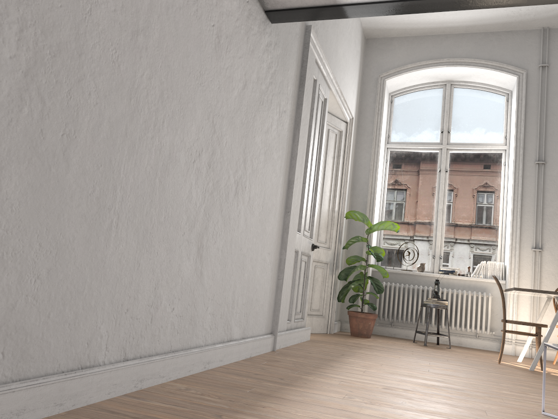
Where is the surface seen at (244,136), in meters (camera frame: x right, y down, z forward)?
(-0.23, -0.52, 3.26)

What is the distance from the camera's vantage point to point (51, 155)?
5.52 feet

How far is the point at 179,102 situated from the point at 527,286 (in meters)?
5.47

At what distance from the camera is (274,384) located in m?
2.68

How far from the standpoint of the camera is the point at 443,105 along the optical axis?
7.42 meters

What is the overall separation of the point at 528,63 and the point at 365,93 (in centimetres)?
224

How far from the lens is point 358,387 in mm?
2892

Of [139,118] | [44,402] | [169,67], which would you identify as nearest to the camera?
[44,402]

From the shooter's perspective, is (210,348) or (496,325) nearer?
(210,348)

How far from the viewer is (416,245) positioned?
6.97 m

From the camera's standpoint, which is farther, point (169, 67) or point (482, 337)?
point (482, 337)

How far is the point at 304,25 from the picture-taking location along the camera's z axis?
14.5 feet

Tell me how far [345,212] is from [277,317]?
2.99m

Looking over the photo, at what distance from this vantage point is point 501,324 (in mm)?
6464

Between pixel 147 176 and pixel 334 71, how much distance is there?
393 centimetres

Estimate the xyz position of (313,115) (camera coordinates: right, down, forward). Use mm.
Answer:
(354, -1003, 4938)

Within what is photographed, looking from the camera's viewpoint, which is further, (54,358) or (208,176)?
(208,176)

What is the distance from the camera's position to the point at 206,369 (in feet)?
9.41

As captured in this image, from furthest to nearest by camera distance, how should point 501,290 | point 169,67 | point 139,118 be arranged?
point 501,290
point 169,67
point 139,118

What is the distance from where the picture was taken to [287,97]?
161 inches

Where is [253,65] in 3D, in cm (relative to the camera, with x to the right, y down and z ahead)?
(-18, -102, 333)

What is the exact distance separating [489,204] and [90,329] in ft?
20.8

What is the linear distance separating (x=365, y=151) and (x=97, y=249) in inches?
224
